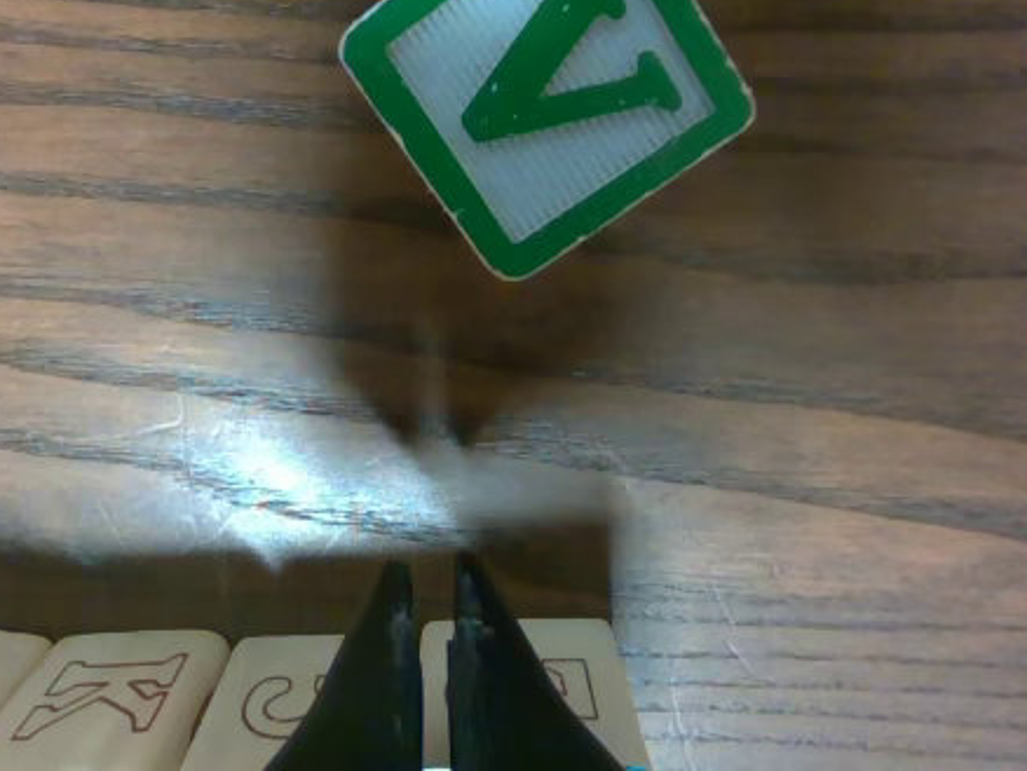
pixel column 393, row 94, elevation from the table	3.0 centimeters
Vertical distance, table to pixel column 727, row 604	0.0 centimeters
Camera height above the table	10.6 centimeters
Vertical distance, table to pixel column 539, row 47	3.1 centimeters
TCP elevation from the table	2.3 centimeters
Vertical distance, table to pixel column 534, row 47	3.1 centimeters
